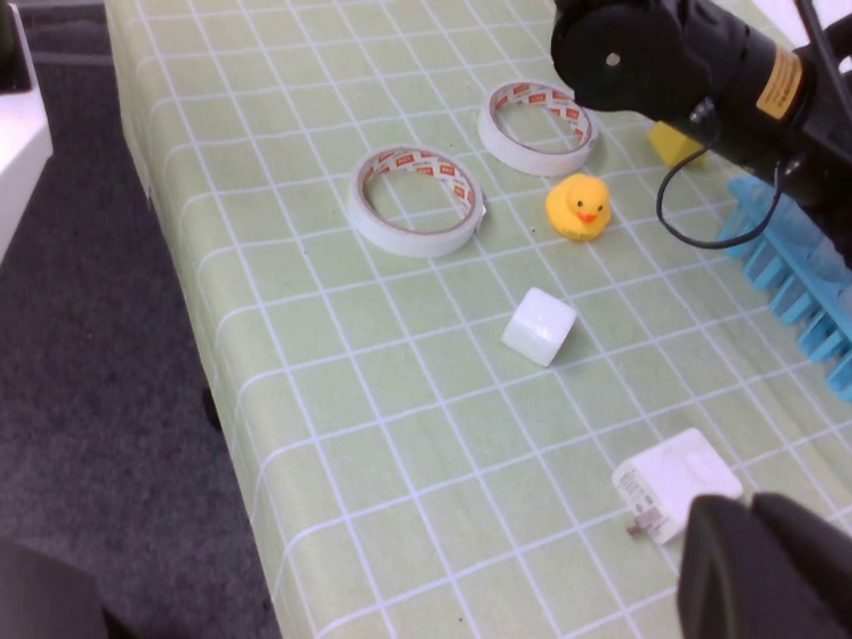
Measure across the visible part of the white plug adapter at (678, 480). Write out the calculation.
True span: about 6.1 cm
Endpoints: (631, 511), (719, 455)
Span in the image = sqrt((719 - 631)^2 + (511 - 455)^2) = 104 px
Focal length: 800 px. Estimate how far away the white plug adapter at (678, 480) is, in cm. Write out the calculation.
Depth = focal length * true span / span in the image = 800 * 6.1 / 104 = 46.9 cm
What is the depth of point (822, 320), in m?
0.556
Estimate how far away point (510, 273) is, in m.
0.554
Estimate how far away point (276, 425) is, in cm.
45.6
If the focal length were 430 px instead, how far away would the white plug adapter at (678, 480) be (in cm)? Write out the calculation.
Depth = focal length * true span / span in the image = 430 * 6.1 / 104 = 25.2 cm
